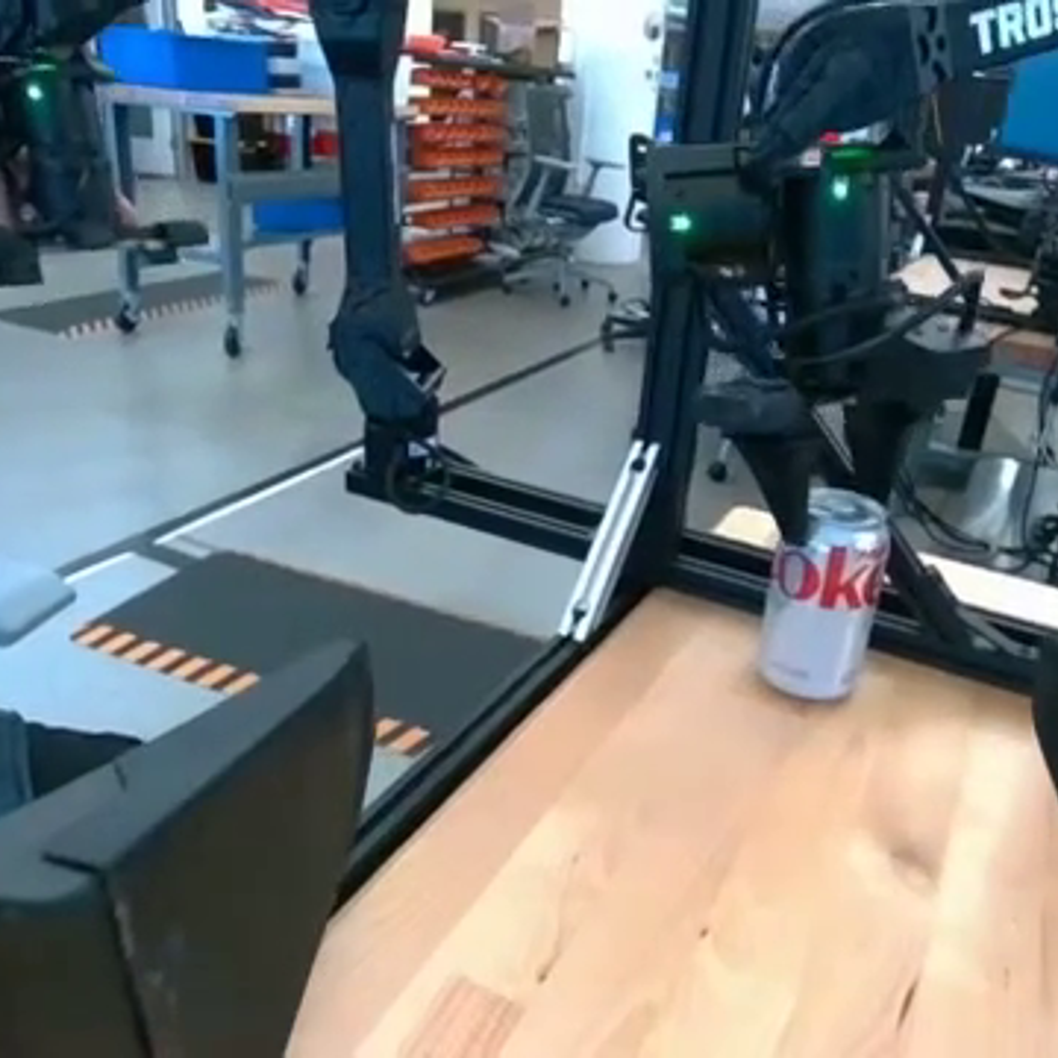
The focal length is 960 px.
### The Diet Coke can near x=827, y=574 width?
0.063 metres.

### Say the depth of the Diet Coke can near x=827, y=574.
0.556 metres.

